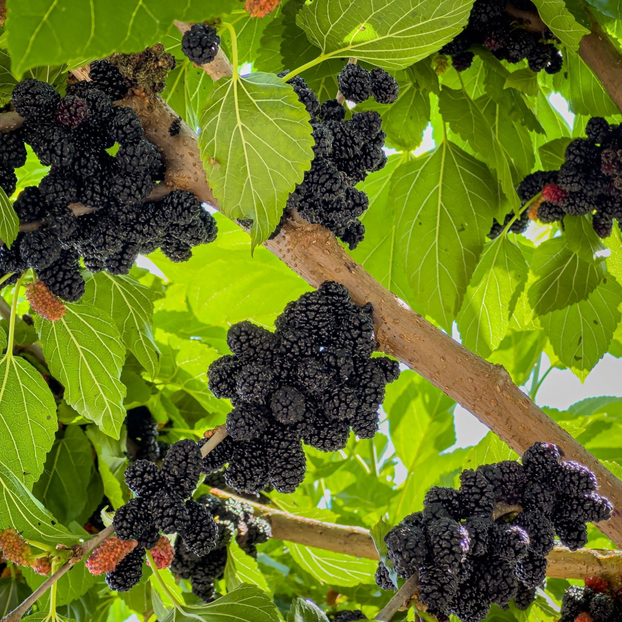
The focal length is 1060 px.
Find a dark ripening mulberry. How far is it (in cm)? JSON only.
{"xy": [285, 460], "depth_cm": 41.3}
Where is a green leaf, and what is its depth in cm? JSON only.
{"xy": [441, 225], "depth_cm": 56.4}
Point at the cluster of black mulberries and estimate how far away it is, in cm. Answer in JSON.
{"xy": [297, 389], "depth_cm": 41.7}
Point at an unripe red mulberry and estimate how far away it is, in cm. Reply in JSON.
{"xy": [109, 555], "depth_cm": 39.1}
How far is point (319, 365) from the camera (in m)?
0.413
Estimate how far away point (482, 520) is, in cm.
39.5
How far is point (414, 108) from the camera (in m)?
0.567
